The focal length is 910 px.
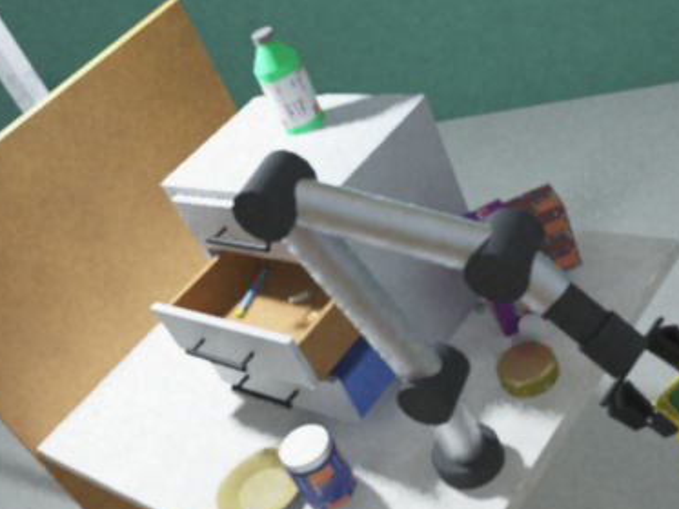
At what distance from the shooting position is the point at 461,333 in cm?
142.6

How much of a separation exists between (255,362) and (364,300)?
328 millimetres

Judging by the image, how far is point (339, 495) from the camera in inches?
48.12

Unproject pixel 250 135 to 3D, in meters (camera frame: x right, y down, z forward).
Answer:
(-0.142, -0.187, 1.452)

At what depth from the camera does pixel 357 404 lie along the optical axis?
1325mm

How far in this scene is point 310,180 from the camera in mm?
998

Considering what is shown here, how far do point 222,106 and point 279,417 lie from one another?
28.46 inches

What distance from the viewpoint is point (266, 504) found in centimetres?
129.1

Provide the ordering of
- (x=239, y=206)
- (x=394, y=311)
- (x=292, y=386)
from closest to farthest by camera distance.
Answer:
1. (x=239, y=206)
2. (x=394, y=311)
3. (x=292, y=386)

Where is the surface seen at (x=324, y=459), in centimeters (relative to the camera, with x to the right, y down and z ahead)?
(-2.0, 27.2, 119.4)

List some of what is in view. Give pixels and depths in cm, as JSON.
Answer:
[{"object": "can", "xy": [526, 369], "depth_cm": 125.7}, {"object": "bottle", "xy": [286, 84], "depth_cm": 133.2}, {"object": "plate", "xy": [253, 488], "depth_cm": 132.8}]

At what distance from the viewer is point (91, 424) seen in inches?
64.11

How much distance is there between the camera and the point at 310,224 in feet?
3.261

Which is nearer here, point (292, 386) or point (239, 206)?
point (239, 206)

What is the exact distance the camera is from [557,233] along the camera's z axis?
1403 millimetres

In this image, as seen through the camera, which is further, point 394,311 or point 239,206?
point 394,311

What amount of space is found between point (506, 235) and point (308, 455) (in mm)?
425

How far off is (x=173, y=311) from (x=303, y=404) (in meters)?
0.245
